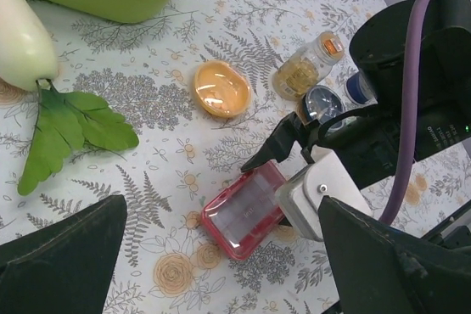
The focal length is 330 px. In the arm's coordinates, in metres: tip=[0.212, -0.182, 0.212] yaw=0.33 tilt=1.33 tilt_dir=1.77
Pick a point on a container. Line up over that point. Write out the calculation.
Container: pixel (311, 64)
Spot straight below the gripper: (124, 259)
Gap right in the image ≈ 0.177 m
Gap up in the image ≈ 0.238 m
Image right, in the arm's axes = (cos(yaw), sin(yaw)) = (cos(0.33), sin(0.33)) = (0.946, 0.324)
Image up, in the arm's axes = (-sin(yaw), cos(yaw)) = (-0.324, 0.946)
Move = gap right × image right + gap up × image up = 0.177 × (0.946, 0.324) + 0.238 × (-0.324, 0.946) = (0.090, 0.282) m
Target = tip + move = (0.212, -0.182) + (0.090, 0.282) = (0.302, 0.100) m
Distance to move = √(0.090² + 0.282²) = 0.296 m
Lined up already (within 0.02 m)? 0.296 ≥ 0.02, so no
